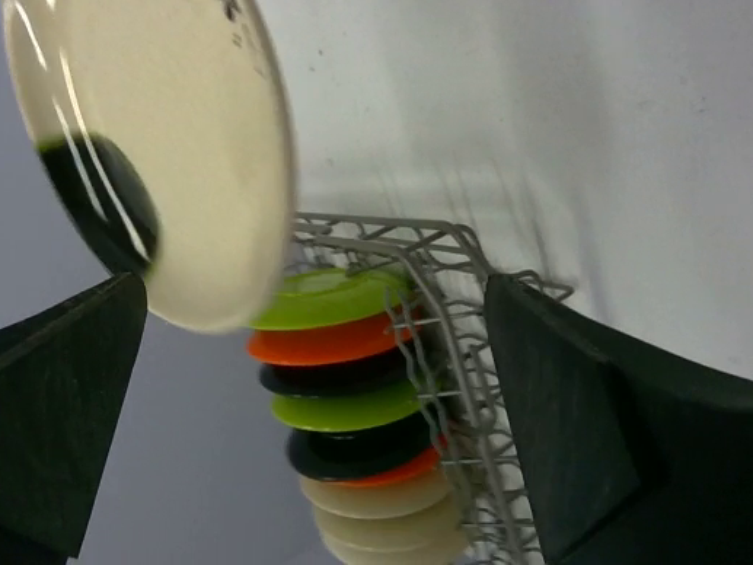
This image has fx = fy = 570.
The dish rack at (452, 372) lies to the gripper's right.
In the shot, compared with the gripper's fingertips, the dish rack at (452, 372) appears lower.
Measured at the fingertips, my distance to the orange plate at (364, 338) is 279 millimetres.
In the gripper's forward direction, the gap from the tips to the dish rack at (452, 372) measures 114 millimetres.
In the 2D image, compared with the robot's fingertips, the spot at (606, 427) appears lower.
